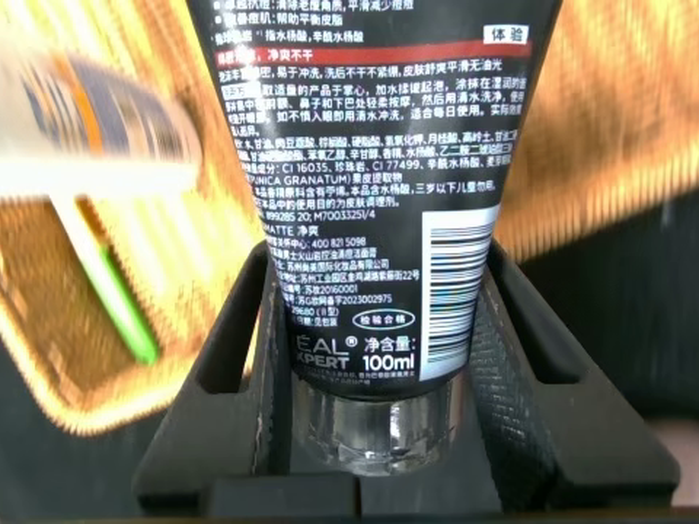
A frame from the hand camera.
Check whether point (x=551, y=137) lies at a greater depth than point (x=281, y=149). (Y/N)
Y
Let me know the depth of point (x=443, y=188). I need it in cm.
~8.2 cm
How far is point (x=360, y=425) from me, looking through this camera in cm?
~10.1 cm
Is point (x=77, y=156) at a shallower depth than point (x=342, y=453)? (Y/N)
N
Point (x=443, y=188) to point (x=123, y=213), how far in cm?
~24.5 cm
Now find how far point (x=281, y=149) is from point (x=77, y=156). I need it in cm.
~11.0 cm
camera to point (x=123, y=213) distance pls
I need it in cm.
~27.4 cm
